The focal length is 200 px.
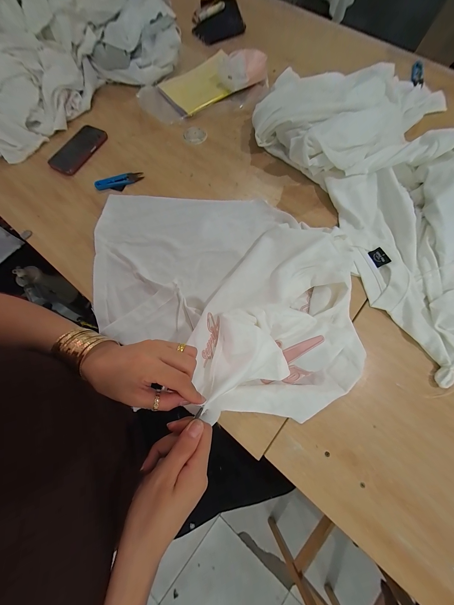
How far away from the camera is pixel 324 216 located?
472mm

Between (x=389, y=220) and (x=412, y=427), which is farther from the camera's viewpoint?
(x=389, y=220)

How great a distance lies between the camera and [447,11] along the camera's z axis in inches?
37.34

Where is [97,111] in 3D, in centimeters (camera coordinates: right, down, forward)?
(-39.3, -58.2, 60.7)

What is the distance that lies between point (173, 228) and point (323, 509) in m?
0.590

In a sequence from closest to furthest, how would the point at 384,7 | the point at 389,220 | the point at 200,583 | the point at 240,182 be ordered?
the point at 389,220 < the point at 240,182 < the point at 200,583 < the point at 384,7

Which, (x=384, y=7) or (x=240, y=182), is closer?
(x=240, y=182)

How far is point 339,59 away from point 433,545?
123.2cm

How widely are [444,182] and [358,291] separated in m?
0.263

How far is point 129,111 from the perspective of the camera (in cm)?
60.3

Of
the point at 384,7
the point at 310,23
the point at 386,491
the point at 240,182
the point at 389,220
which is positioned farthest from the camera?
the point at 384,7

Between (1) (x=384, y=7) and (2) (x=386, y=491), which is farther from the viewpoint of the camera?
(1) (x=384, y=7)

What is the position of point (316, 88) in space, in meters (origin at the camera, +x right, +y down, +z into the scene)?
(0.200, -0.479, 0.445)

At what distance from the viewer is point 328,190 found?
469mm

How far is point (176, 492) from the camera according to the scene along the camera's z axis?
17.5cm

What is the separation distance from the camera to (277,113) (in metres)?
0.455

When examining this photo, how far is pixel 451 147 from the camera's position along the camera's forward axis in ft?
1.279

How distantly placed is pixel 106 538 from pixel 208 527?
110.3 centimetres

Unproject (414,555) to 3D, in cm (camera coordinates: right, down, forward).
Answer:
(27.9, 37.6, 29.6)

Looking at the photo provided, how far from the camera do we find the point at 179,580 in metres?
0.869

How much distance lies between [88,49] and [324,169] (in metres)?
0.757

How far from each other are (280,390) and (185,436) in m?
0.204

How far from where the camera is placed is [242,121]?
22.20 inches
